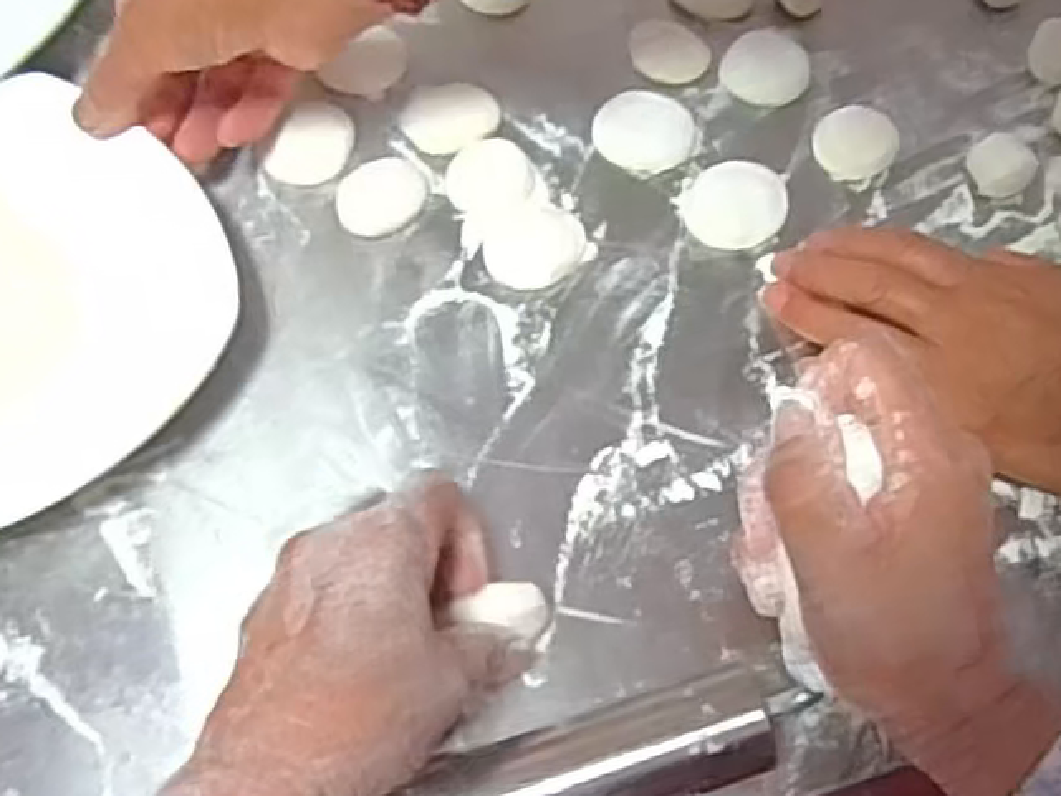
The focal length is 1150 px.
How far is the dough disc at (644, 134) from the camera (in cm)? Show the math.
Edges: (590, 134), (697, 134)
True size ≈ 4.6 cm
Size in pixels = 697 - 590 = 107 px
Depth = focal length · true size / size in pixels = 1150 · 4.6 / 107 = 49.4 cm
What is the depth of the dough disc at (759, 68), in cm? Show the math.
Edges: (718, 68), (811, 68)
True size ≈ 4.1 cm
Size in pixels = 811 - 718 = 93 px
Depth = focal length · true size / size in pixels = 1150 · 4.1 / 93 = 50.7 cm
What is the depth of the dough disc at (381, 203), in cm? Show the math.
Edges: (334, 197), (428, 197)
True size ≈ 3.9 cm
Size in pixels = 428 - 334 = 94 px
Depth = focal length · true size / size in pixels = 1150 · 3.9 / 94 = 47.7 cm
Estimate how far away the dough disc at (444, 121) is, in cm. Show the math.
Edges: (399, 119), (501, 119)
True size ≈ 4.4 cm
Size in pixels = 501 - 399 = 102 px
Depth = focal length · true size / size in pixels = 1150 · 4.4 / 102 = 49.6 cm
